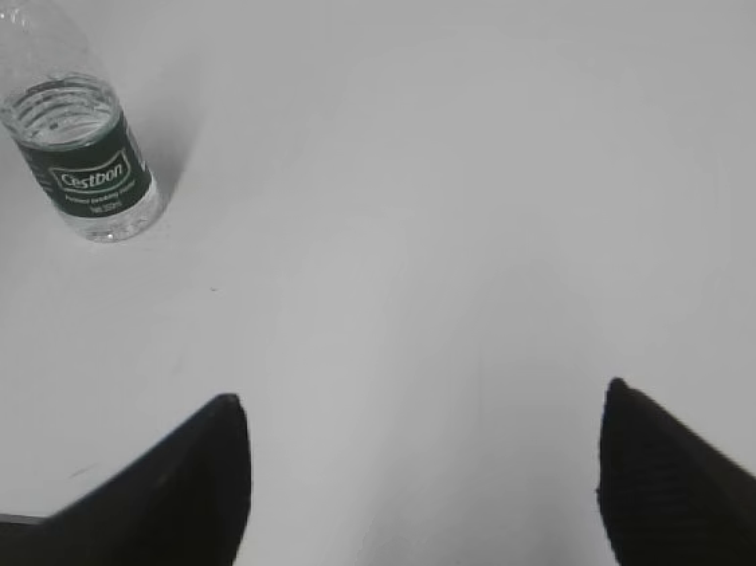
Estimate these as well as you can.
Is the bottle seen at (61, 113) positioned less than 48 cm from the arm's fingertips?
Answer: yes
